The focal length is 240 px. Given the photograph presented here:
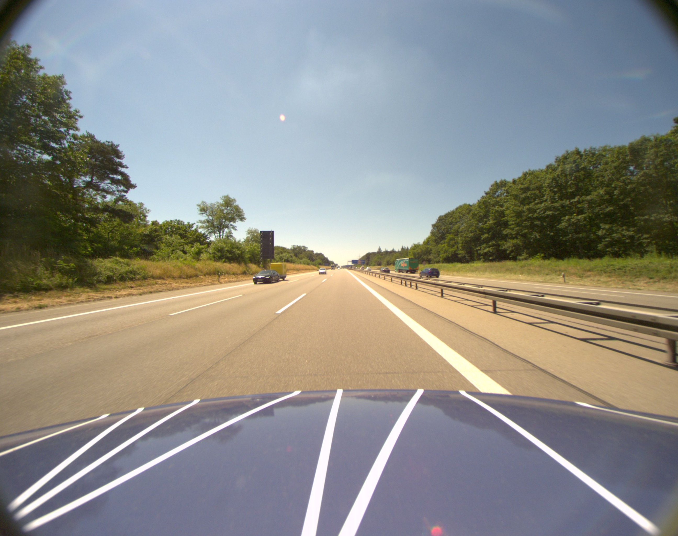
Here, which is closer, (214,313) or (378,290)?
(214,313)

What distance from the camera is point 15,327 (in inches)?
305

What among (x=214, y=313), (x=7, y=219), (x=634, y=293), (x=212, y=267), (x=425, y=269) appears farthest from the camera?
(x=425, y=269)

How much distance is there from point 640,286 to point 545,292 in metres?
11.5

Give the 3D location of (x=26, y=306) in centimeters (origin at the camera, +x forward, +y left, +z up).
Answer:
(1063, 1403, -161)

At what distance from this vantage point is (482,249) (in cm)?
6469

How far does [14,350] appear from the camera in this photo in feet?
17.6

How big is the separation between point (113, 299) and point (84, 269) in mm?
3619

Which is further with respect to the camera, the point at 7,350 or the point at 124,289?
the point at 124,289

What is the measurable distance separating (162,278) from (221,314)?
620 inches

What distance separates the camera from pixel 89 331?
22.5 feet

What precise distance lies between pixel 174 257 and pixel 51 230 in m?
14.5

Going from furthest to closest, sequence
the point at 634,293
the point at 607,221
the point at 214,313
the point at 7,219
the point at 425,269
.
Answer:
the point at 425,269
the point at 607,221
the point at 7,219
the point at 634,293
the point at 214,313

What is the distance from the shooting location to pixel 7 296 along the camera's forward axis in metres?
11.0

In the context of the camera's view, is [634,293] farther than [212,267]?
No

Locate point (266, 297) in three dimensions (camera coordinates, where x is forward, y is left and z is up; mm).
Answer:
(13495, 4162, -1536)

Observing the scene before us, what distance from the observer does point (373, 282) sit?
23957 millimetres

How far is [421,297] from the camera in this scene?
1204 cm

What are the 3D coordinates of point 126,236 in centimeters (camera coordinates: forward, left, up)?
(3134, 2813, 452)

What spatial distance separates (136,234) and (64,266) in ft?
58.5

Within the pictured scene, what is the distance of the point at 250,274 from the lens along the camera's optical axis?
39472mm

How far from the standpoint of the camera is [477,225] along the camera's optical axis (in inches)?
2569

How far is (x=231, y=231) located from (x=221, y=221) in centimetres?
520
